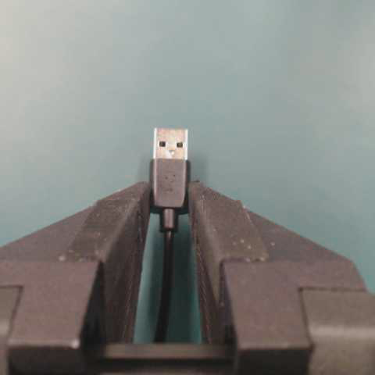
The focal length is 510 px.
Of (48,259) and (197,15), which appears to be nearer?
(48,259)

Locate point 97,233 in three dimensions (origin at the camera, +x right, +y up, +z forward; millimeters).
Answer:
(-18, -9, 102)

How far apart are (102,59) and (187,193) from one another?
5.9cm

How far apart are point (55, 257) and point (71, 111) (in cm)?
9.8

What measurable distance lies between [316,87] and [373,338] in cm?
12.8

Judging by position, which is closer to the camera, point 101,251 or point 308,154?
point 101,251

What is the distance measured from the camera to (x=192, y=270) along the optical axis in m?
0.162

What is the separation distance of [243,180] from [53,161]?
0.065 meters

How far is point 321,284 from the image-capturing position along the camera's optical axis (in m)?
0.081

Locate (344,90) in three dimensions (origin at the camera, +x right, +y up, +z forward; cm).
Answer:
(5.6, 3.5, 18.2)

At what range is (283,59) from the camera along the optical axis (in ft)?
0.606

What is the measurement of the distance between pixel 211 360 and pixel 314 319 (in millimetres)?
16

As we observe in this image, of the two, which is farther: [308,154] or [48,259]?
[308,154]

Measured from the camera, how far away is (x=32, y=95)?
178 millimetres

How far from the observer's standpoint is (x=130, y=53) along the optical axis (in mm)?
183

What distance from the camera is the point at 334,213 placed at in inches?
6.58

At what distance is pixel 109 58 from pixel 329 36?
0.080m

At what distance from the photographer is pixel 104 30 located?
0.185 m

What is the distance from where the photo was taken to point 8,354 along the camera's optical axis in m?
0.067

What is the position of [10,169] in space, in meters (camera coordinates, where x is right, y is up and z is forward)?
(-0.060, 0.006, 0.170)

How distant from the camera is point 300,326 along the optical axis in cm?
7.2
